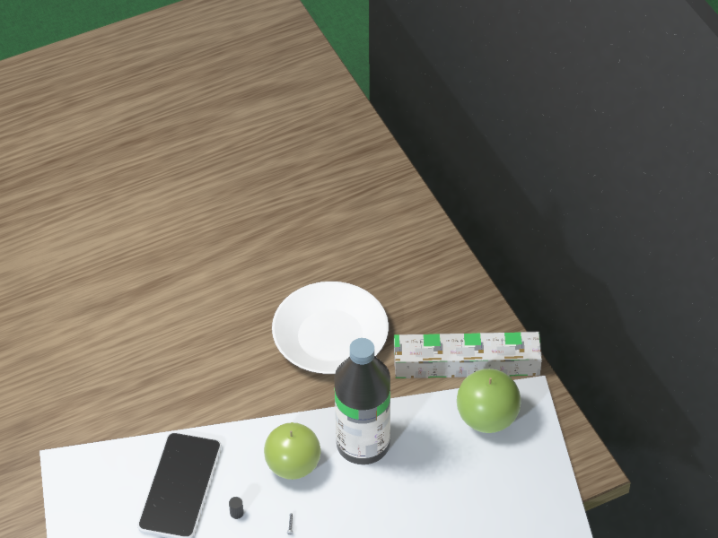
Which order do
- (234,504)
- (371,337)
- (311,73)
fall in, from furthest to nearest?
(311,73) → (371,337) → (234,504)

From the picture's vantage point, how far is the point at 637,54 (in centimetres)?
234.6

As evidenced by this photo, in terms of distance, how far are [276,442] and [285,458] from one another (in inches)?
0.93

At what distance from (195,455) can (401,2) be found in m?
0.94

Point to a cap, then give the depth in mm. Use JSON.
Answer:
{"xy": [236, 507], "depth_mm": 2362}

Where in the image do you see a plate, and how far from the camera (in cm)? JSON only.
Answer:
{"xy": [327, 325], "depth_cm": 257.0}

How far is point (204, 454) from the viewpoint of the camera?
7.981ft

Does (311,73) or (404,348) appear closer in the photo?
(404,348)

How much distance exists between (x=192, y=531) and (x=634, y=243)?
69.4cm

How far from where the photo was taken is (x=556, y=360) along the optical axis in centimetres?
296.7

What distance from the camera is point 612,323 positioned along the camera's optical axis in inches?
106.83

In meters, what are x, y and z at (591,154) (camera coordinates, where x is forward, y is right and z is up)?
(2.578, 0.309, 0.152)

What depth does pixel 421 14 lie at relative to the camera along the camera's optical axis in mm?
2980

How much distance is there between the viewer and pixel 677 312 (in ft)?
8.21

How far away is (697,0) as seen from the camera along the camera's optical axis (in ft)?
7.18

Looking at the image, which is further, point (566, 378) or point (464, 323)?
point (566, 378)

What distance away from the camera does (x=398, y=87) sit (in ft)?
10.50

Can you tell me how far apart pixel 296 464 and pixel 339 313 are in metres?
0.28

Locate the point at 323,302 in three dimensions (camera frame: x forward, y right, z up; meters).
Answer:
(2.588, -0.047, -0.045)
